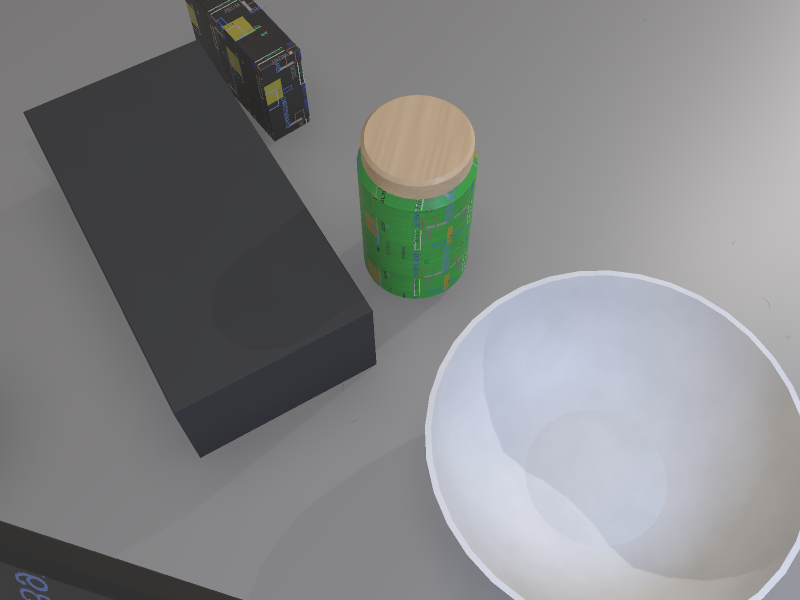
- 33 millimetres of clearance, enough for the jar?
= no
- i need the depth for the jar
Report lengths in millimetres. Digits only.
= 458
